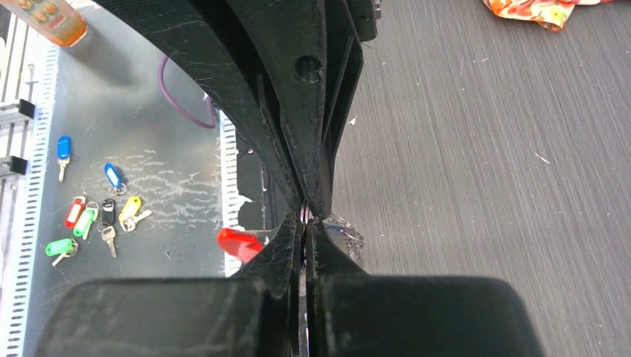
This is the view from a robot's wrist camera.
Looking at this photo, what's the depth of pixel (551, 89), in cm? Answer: 50.7 cm
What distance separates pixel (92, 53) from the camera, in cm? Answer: 63.8 cm
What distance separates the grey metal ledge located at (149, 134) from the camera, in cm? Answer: 57.3 cm
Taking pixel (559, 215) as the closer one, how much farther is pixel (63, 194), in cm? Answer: 10.4 cm
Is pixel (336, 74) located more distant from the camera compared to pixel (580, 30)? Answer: No
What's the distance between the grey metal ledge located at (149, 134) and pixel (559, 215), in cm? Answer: 67.1 cm
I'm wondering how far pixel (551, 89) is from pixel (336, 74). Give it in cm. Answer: 54.1 cm
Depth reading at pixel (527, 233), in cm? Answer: 45.8 cm
